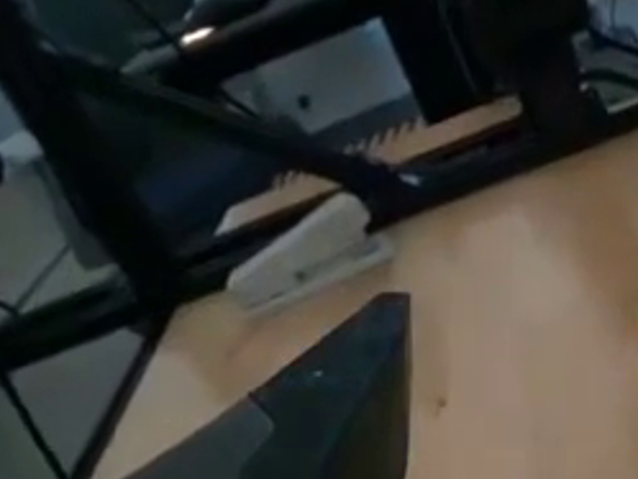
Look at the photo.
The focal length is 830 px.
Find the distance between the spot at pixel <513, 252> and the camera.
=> 553 mm
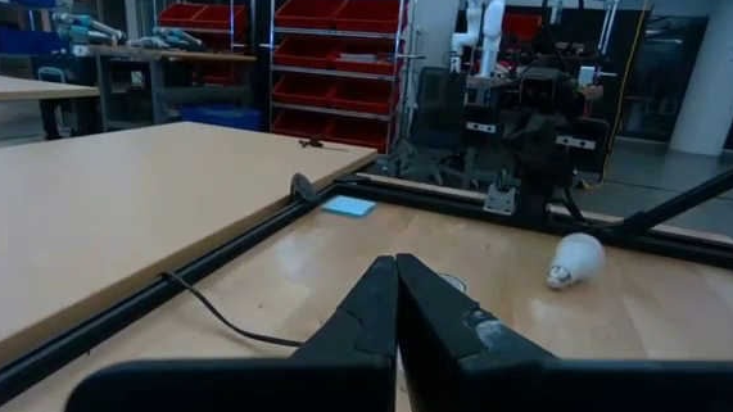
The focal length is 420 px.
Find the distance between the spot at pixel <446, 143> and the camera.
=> 3337 mm
